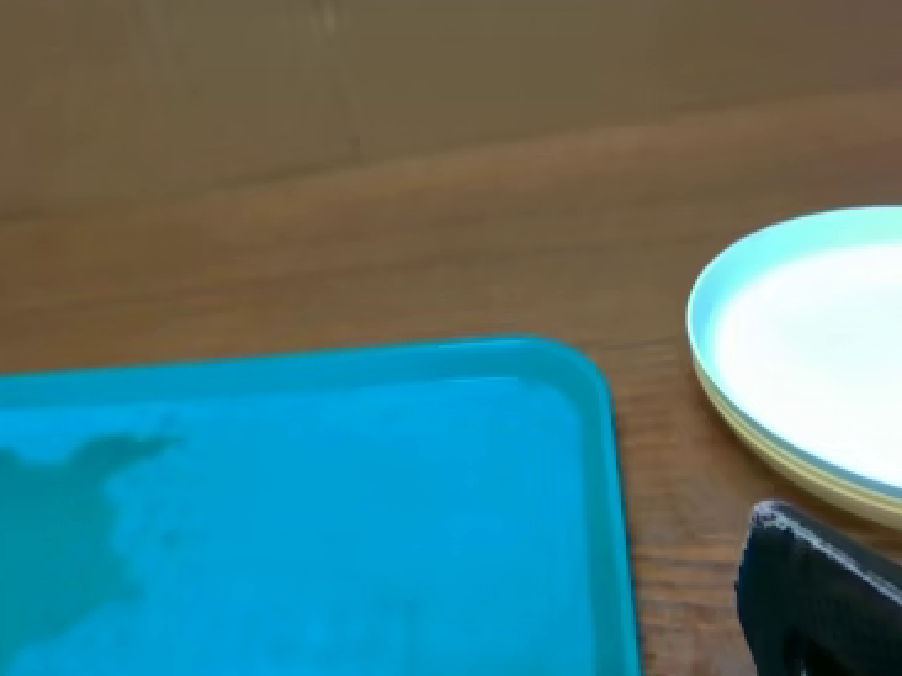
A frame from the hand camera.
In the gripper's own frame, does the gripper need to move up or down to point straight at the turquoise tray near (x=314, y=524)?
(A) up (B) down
(B) down
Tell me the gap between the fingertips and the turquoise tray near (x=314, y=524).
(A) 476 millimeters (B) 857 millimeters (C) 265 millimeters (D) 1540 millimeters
(C) 265 millimeters
